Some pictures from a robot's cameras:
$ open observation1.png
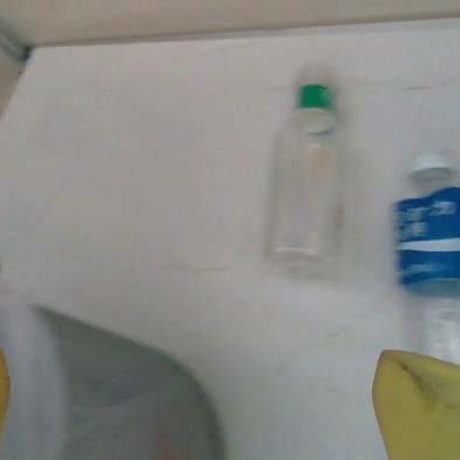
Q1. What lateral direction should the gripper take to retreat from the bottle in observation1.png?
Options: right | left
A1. left

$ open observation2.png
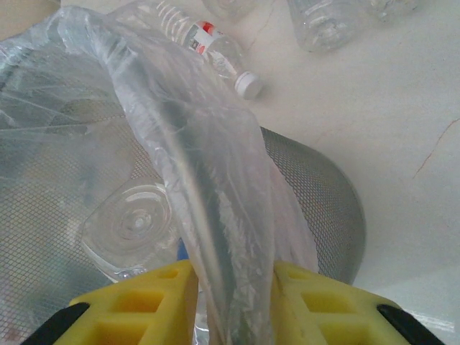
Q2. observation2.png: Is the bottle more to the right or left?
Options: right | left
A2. right

